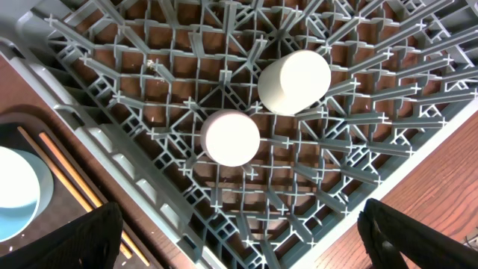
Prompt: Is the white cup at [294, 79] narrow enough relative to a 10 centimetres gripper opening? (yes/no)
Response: yes

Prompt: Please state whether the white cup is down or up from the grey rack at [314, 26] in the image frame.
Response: down

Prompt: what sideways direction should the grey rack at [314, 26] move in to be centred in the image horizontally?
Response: left

